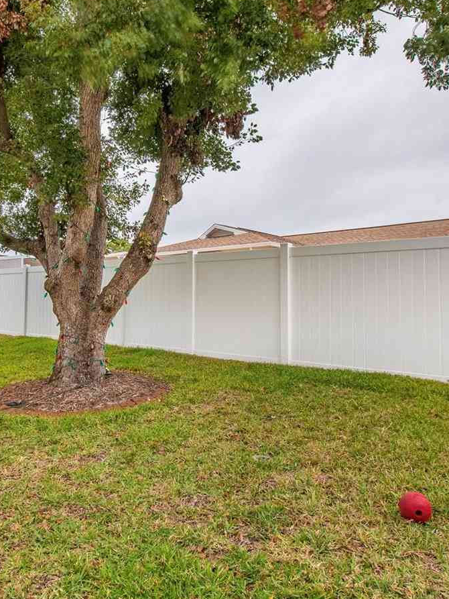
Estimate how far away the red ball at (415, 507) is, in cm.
258.4
